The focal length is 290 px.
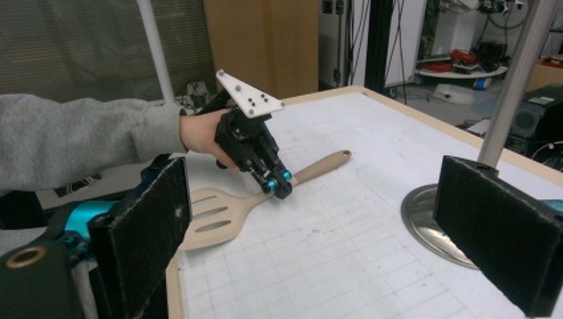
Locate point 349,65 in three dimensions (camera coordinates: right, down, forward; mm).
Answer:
(372, -507, 1551)

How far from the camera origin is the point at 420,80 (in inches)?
112.19

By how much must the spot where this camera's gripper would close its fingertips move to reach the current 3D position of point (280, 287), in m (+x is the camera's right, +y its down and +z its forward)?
(-0.009, 0.121, 0.179)

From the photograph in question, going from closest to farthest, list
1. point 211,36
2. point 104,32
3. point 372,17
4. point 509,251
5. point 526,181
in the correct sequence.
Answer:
point 509,251 < point 526,181 < point 372,17 < point 211,36 < point 104,32

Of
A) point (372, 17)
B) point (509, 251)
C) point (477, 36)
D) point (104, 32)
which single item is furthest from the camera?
point (477, 36)

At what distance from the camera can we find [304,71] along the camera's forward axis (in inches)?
80.18

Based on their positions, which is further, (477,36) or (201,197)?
(477,36)

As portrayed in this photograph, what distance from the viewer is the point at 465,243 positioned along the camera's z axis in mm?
86

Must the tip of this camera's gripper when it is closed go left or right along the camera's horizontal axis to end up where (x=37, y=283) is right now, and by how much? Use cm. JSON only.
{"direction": "left", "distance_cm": 5.0}

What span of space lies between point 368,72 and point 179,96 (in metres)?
1.690

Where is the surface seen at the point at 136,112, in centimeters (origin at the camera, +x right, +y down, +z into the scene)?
(-20.8, -6.8, 41.2)

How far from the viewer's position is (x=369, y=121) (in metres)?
0.614

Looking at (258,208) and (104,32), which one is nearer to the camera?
(258,208)

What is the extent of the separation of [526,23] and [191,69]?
2639 millimetres

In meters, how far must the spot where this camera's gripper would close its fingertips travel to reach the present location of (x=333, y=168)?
0.361

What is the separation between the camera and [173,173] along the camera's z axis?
88mm

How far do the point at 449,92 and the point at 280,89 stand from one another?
1538 millimetres

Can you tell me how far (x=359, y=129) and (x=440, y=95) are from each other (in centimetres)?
236.1

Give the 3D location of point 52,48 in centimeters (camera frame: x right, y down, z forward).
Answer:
(-171.0, -83.3, 214.1)

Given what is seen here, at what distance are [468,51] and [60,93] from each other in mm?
3703

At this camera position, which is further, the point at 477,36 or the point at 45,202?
the point at 477,36

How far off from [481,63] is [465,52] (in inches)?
8.11

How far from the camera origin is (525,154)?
4.721 ft

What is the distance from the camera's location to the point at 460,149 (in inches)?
19.32

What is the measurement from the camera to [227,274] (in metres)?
0.310

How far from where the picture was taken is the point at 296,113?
0.681m

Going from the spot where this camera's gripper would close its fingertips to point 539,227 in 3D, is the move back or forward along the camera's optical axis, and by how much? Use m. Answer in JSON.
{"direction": "back", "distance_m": 0.050}
